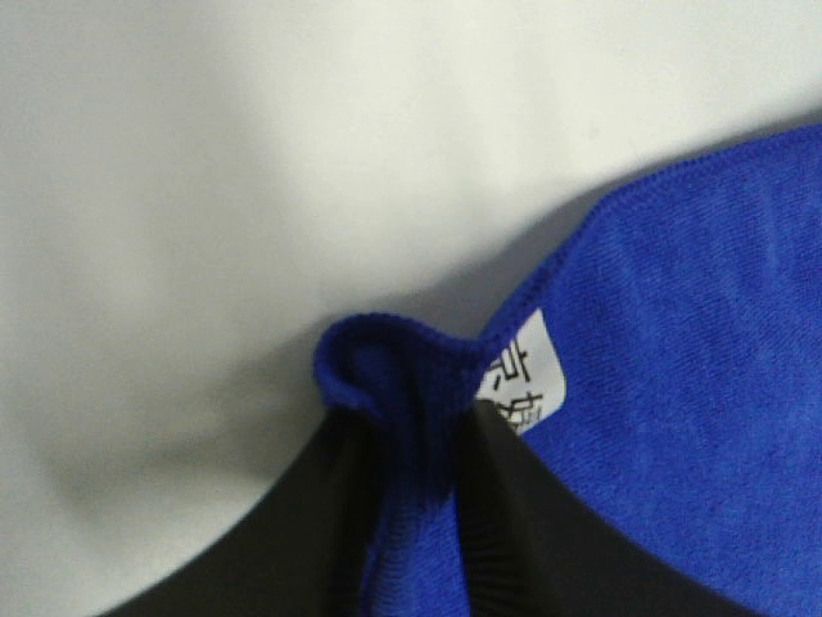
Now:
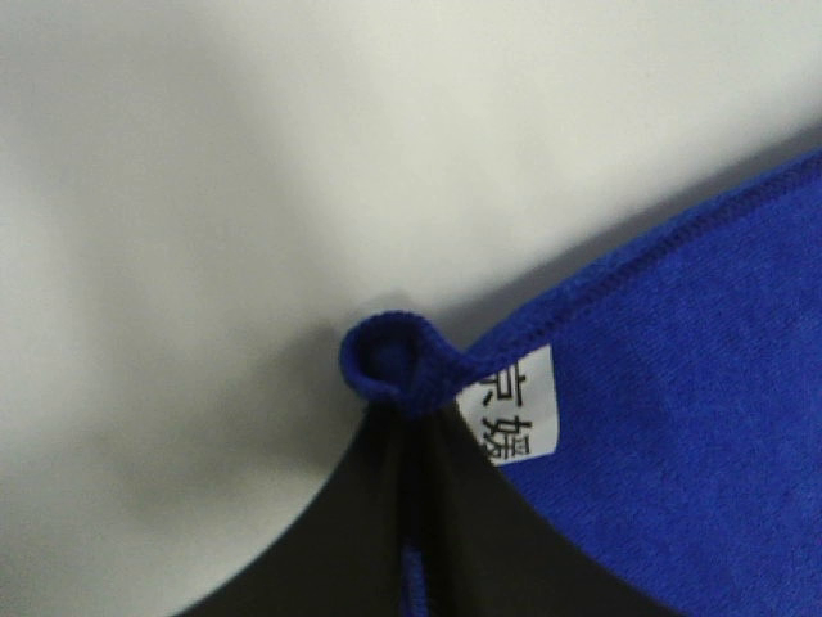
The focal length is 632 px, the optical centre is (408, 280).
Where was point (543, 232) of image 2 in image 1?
[509, 151]
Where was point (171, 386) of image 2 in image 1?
[70, 269]
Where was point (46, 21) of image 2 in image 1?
out of view
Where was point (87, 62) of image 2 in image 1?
out of view
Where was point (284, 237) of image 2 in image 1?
[220, 112]
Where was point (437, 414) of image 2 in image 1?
on the gripper
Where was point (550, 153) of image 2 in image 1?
[526, 64]
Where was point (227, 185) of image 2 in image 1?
[156, 38]
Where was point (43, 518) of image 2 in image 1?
out of view
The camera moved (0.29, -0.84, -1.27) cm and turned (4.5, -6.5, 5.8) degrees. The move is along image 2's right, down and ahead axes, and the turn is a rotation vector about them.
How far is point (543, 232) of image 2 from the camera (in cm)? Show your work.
Same point in image 1: (509, 151)
Lens distortion: small
Corrected for the turn = (509, 151) rotated by (-4.5, 6.5, -5.8) degrees = (571, 186)
Shift in y = 186 − 232 = -46 px
Pixels from centre = 186 − 280 = -94 px
Depth = (focal length × move down − pixels from centre × move ahead) / shift = (632 × (-0.84) − (-94) × (-1.27)) / (-46) = (-530.88 − 119.38) / (-46) = -650.26 / (-46) = 14.1 cm
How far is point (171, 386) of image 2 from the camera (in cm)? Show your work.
Same point in image 1: (70, 269)
Lens distortion: small
Corrected for the turn = (70, 269) rotated by (-4.5, 6.5, -5.8) degrees = (159, 347)
Shift in y = 347 − 386 = -39 px
Pixels from centre = 347 − 280 = 67 px
Depth = (focal length × move down − pixels from centre × move ahead) / shift = (632 × (-0.84) − 67 × (-1.27)) / (-39) = (-530.88 − (-85.09)) / (-39) = -445.79 / (-39) = 11.4 cm
